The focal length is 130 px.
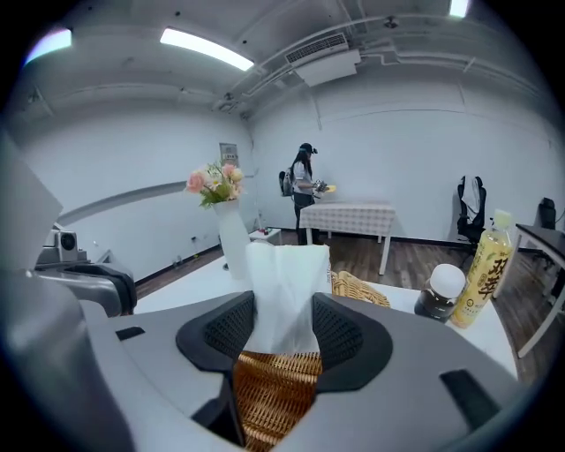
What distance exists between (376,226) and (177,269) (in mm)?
2835

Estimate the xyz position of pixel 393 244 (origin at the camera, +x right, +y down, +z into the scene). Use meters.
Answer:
(1.726, 0.274, 1.749)

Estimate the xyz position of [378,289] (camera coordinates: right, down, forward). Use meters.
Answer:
(0.236, 0.156, 0.274)

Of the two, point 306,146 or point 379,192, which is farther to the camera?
point 379,192

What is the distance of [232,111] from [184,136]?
4.212ft

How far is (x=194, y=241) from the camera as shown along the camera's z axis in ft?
7.136

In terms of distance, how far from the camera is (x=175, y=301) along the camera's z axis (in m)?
0.299

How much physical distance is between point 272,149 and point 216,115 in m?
1.399

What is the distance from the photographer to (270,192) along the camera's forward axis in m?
3.037

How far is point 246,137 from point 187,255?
2.876m

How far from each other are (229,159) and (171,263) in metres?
2.311

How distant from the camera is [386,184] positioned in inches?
66.92

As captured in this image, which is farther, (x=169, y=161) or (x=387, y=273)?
(x=169, y=161)

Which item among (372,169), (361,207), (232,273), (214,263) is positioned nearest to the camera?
(232,273)

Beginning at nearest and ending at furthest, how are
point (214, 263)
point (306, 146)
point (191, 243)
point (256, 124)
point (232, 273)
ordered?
point (232, 273)
point (214, 263)
point (306, 146)
point (191, 243)
point (256, 124)

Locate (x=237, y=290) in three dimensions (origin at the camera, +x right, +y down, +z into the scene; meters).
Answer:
(-0.134, 0.182, 0.352)

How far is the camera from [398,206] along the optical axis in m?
1.673

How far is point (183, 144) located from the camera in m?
1.749

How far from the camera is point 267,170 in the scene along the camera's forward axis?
2.888 metres

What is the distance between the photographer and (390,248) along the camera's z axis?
1.655 metres

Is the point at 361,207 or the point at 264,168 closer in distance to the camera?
the point at 361,207

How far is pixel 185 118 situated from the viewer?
5.419ft

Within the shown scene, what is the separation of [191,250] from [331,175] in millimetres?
2832
